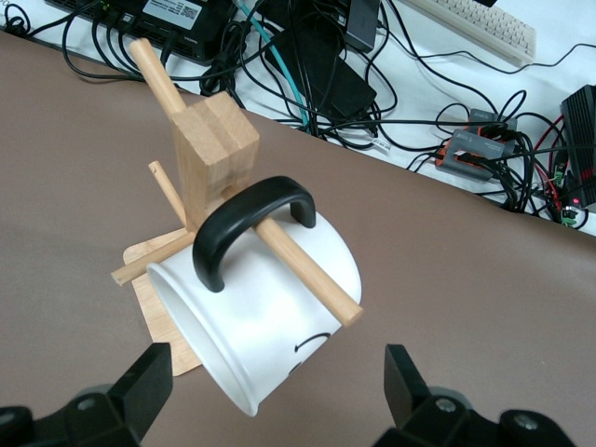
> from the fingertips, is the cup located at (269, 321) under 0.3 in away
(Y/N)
N
